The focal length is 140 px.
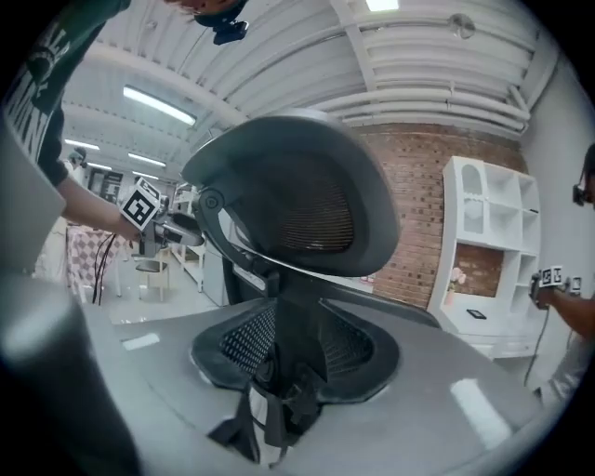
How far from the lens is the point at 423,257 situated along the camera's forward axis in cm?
104.8

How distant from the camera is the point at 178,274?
219.9cm

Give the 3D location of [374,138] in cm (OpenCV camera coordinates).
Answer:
(91.0, -110.5, 135.2)

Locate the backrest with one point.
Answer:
[298,201]

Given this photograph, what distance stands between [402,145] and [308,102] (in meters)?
1.400

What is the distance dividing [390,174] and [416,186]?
29.5 centimetres

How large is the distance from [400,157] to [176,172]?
17.926 ft

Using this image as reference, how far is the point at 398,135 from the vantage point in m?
1.201

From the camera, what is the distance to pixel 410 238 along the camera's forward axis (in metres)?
1.129

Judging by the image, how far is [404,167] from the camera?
46.33 inches

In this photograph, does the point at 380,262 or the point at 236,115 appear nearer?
the point at 380,262

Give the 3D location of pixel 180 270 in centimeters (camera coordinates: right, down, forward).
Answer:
(-241.8, 77.8, 239.6)

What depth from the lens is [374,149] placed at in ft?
4.439

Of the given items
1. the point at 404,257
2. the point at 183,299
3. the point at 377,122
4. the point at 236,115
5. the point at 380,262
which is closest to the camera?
the point at 380,262

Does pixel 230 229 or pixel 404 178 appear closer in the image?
pixel 404 178

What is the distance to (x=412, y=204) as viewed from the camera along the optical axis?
3.723 ft

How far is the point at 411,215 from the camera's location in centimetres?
113.6

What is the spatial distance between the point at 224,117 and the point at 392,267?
3049 mm
